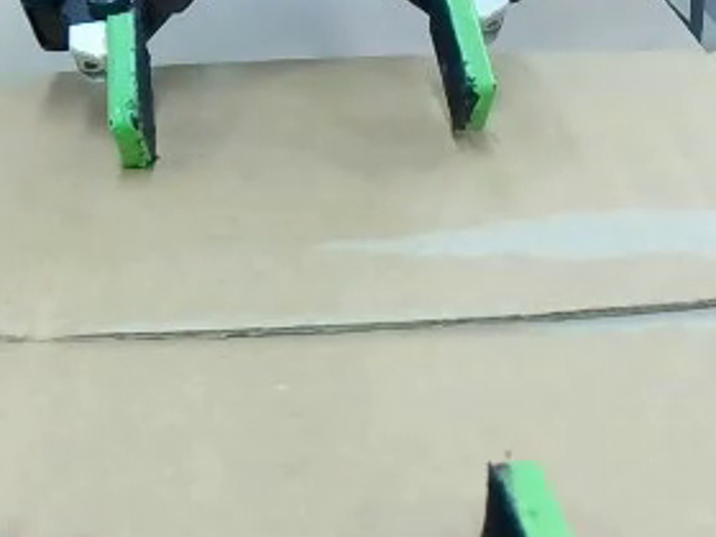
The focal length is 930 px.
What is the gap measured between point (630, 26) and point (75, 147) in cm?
41.3

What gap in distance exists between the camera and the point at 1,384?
0.182m

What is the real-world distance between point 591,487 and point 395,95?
14.3 centimetres

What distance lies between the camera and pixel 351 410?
183 millimetres

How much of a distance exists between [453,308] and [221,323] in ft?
0.168

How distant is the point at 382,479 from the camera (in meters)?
0.170

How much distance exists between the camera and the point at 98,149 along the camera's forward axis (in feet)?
0.814

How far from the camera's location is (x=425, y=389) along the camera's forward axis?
7.39 inches

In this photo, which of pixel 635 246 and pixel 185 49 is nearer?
pixel 635 246

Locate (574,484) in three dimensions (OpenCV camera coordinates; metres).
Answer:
(0.042, 0.041, 0.171)

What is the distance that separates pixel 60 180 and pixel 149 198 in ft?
0.087

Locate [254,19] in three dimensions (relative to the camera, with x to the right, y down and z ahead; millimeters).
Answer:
(-59, -149, 537)

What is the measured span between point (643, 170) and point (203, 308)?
0.127 m

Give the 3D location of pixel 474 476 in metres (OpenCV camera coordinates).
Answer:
(0.023, 0.039, 0.172)

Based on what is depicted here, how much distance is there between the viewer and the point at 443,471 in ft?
0.566

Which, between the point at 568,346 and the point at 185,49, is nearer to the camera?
the point at 568,346

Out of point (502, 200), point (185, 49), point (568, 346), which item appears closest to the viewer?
point (568, 346)

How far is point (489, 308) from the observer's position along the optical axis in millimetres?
205

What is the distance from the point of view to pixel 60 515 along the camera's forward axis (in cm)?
15.9

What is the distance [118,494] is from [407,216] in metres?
0.102

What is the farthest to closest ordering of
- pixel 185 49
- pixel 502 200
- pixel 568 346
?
pixel 185 49, pixel 502 200, pixel 568 346

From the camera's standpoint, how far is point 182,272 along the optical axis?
0.693 feet

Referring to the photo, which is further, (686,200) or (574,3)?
(574,3)
